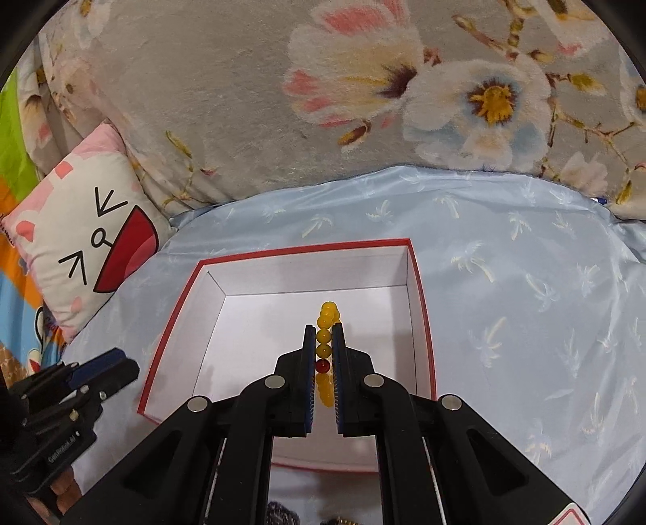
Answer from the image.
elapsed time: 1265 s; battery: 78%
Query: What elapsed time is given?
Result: The elapsed time is 1265 s.
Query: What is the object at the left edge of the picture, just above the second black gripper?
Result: It is a cushion with a cartoon face printed on it.
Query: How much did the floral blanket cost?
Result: Can't tell from the photo.
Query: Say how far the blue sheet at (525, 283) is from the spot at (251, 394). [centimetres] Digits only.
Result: 27.8
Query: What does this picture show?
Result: A black two-fingered gripper holds a string of beads over an open white box on a bed, with a floral blanket and a cushion nearby.
